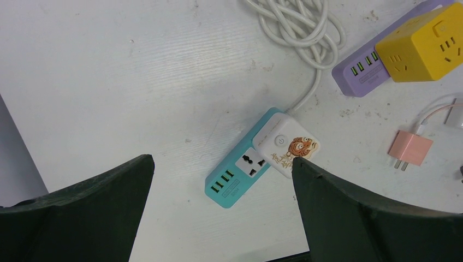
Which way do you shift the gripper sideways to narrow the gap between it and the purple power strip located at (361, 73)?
right
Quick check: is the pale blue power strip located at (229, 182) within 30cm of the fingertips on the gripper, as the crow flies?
yep
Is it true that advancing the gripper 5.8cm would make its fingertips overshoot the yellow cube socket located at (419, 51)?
nope
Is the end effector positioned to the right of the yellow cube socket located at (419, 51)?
nope
